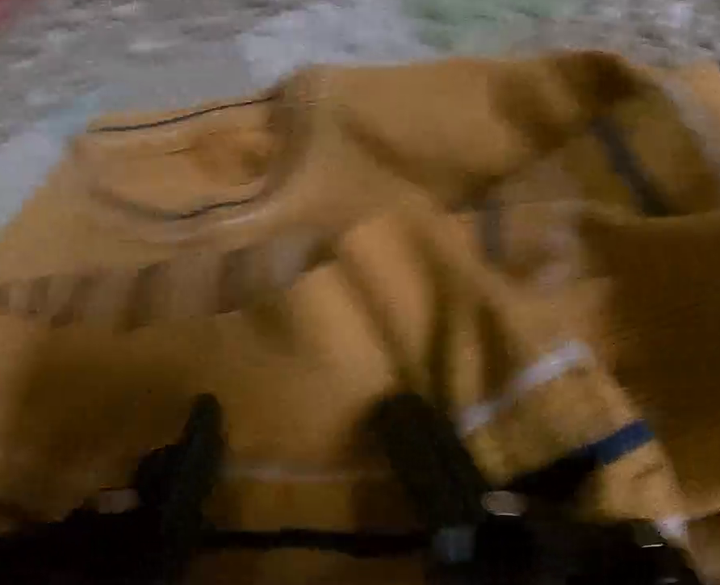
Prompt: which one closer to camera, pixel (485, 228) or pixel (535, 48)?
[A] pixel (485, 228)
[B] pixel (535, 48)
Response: [A] pixel (485, 228)

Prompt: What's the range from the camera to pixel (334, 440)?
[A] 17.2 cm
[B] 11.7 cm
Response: [B] 11.7 cm

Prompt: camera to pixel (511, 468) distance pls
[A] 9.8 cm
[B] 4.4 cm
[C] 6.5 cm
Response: [A] 9.8 cm

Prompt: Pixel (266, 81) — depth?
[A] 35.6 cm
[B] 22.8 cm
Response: [B] 22.8 cm

